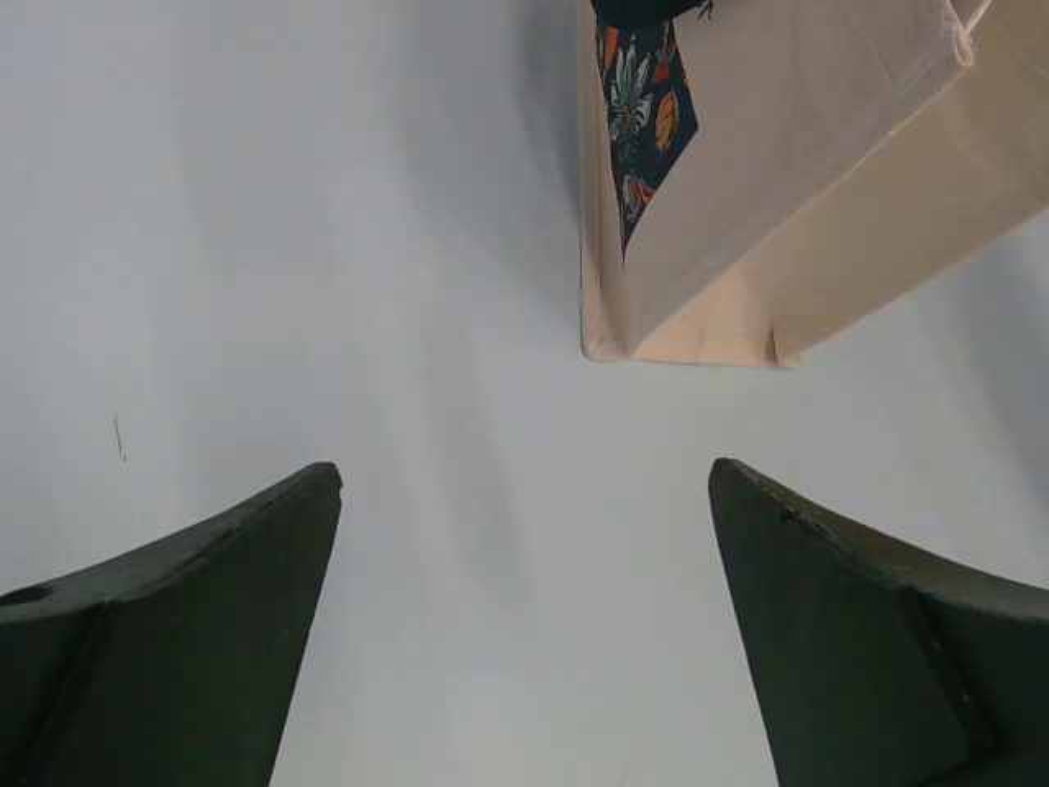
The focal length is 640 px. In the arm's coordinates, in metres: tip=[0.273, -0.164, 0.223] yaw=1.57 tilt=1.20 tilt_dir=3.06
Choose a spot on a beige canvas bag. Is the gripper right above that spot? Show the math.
Beige canvas bag: at (840, 148)
Spot straight below the gripper: (446, 548)
Error right in the image ≈ 0.105 m
Error up in the image ≈ 0.112 m
Image right, in the arm's axes = (cos(yaw), sin(yaw)) = (cos(1.57), sin(1.57)) = (0.001, 1.000)
Image up, in the arm's axes = (-sin(yaw), cos(yaw)) = (-1.000, 0.001)
Move = error right × image right + error up × image up = 0.105 × (0.001, 1.000) + 0.112 × (-1.000, 0.001) = (-0.112, 0.105) m
Target = tip + move = (0.273, -0.164) + (-0.112, 0.105) = (0.161, -0.059) m
Distance to move = √((-0.112)² + 0.105²) = 0.154 m
Lined up (within 0.02 m)? 0.154 ≥ 0.02, so no
